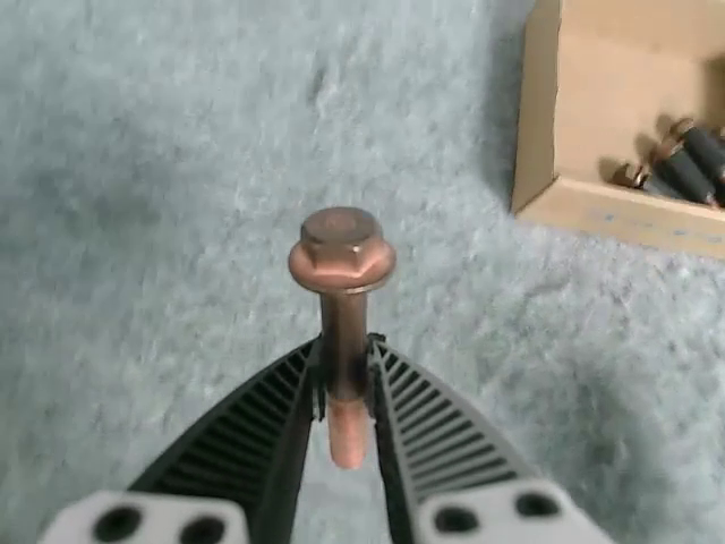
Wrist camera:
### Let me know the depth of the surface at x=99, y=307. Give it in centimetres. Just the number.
27

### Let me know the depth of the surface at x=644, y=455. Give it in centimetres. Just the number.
28

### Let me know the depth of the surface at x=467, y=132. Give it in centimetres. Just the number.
32

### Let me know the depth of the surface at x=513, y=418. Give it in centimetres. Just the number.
27

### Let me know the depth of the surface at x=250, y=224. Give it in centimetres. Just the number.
29

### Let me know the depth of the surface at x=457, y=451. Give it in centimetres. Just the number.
9

